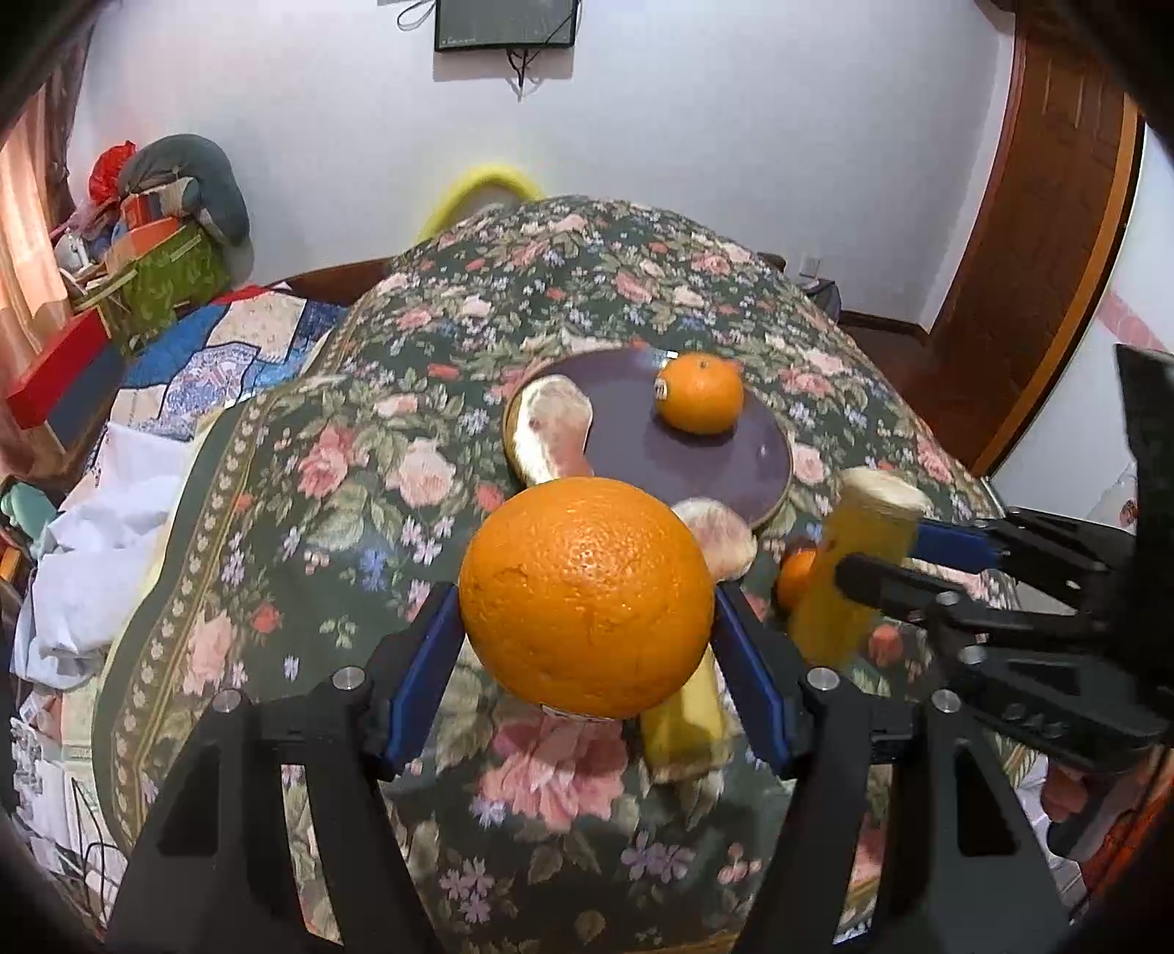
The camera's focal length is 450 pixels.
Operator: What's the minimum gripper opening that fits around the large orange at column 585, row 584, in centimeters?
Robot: 6.1 cm.
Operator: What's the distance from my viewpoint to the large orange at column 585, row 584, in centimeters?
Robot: 9.1 cm.
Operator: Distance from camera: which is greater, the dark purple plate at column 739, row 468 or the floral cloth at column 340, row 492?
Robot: The dark purple plate.
